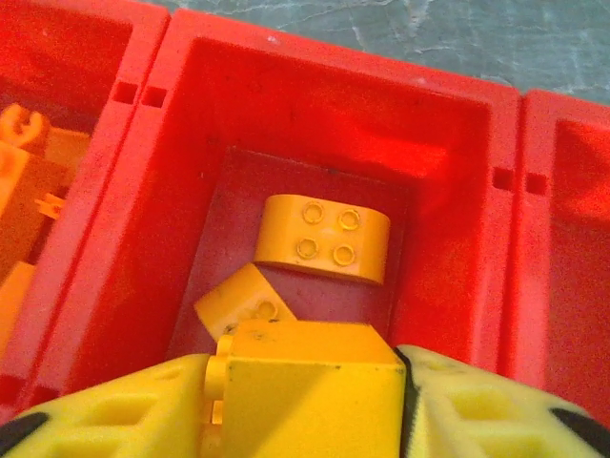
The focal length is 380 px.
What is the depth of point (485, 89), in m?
0.123
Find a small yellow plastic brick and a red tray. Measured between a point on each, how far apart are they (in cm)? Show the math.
Small yellow plastic brick: at (308, 234), depth: about 16.3 cm
Red tray: at (77, 56), depth: about 14.6 cm
Gap across the image: about 11.5 cm
Depth gap = 16.3 - 14.6 = 1.7 cm
Distance = sqrt(gap across the image^2 + depth gap^2) = sqrt(11.5^2 + 1.7^2) = 11.6 cm
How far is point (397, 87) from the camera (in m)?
0.123
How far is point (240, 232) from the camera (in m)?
0.184
